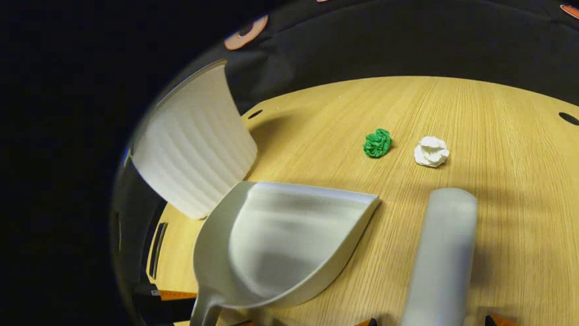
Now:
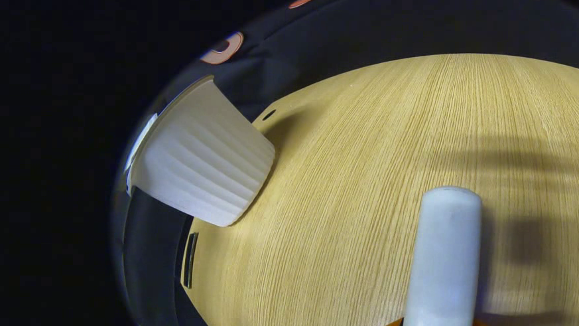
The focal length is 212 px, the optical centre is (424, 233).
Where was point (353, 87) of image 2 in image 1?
[336, 94]
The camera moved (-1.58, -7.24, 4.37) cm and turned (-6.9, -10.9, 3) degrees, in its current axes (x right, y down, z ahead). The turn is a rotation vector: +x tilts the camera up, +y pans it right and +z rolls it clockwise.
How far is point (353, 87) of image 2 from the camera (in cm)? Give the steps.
In image 1: (336, 94)
Lens distortion: too large to triangulate
Estimated depth ≈ 29.3 cm
